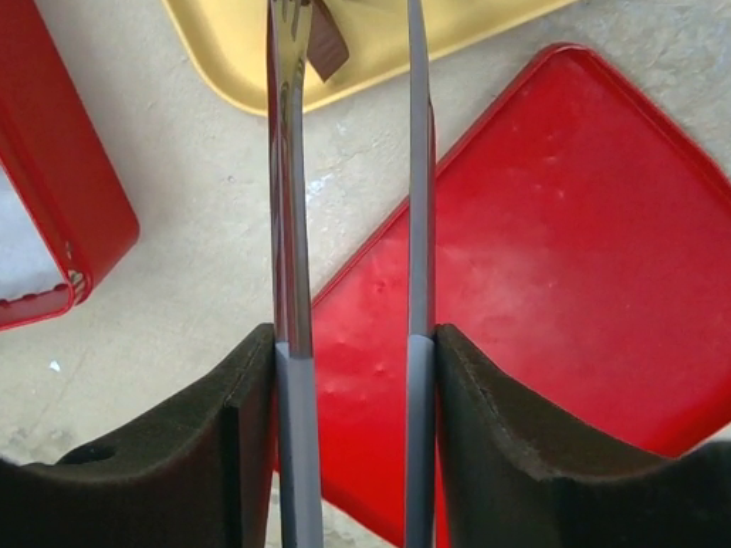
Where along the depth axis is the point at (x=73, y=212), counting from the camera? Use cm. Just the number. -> 23
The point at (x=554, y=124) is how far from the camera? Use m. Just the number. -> 0.25
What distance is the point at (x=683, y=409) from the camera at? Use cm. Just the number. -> 32
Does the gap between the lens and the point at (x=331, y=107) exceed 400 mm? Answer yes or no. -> No.
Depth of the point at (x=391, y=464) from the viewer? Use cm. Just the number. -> 33
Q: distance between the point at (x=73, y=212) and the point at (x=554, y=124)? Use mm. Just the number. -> 192
